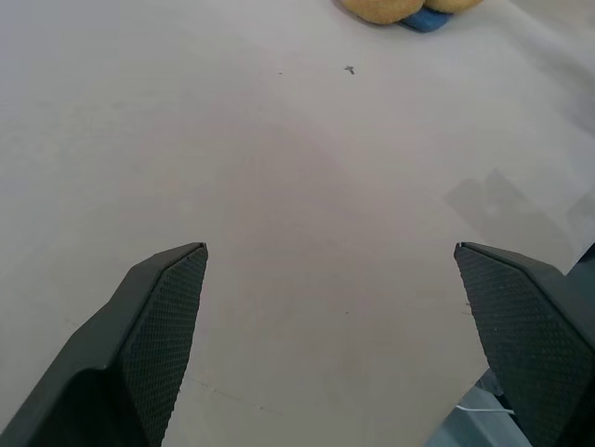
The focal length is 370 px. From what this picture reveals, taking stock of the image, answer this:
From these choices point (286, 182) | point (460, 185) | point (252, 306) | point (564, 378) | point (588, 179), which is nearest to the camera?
point (564, 378)

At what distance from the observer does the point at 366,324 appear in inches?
5.83

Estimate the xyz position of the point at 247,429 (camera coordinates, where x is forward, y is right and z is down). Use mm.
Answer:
(117, -16, 65)

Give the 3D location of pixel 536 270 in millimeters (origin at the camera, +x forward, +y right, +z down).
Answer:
(74, 49, 9)

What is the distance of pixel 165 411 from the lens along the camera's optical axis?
2.80 inches

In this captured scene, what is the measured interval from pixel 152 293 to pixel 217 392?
0.065m

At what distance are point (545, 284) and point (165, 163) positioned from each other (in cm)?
14.7

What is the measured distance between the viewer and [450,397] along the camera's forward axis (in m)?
0.140

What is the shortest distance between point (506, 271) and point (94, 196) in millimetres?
145

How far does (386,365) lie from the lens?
0.461 feet

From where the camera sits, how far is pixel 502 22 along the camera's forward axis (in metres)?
0.357

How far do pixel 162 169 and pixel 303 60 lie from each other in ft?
0.409

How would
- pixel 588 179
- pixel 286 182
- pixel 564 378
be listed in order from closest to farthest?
pixel 564 378 → pixel 286 182 → pixel 588 179

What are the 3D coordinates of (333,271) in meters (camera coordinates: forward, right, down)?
(0.157, 0.015, 0.019)

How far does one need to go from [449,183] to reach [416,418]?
5.13 inches

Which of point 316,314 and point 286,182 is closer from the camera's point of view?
point 316,314

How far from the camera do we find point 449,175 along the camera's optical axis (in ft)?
0.702

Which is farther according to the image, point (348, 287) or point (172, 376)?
point (348, 287)

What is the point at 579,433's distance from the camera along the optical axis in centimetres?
6.1

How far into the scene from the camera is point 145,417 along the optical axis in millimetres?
64

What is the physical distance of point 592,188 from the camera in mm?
247

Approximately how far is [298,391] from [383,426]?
33 mm

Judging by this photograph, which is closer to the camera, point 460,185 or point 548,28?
point 460,185
